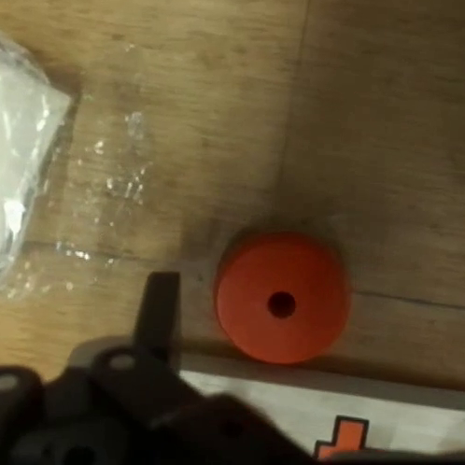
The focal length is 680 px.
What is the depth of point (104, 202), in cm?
19.0
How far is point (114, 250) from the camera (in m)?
0.193
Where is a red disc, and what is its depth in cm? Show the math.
Position in the image: (280, 295)
Edge pixels: (214, 298), (349, 298)
Apparent size = 349 - 214 = 135 px
Real size ≈ 3.6 cm
Depth = focal length · real size / apparent size = 680 · 3.6 / 135 = 18.1 cm
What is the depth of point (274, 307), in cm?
18.5
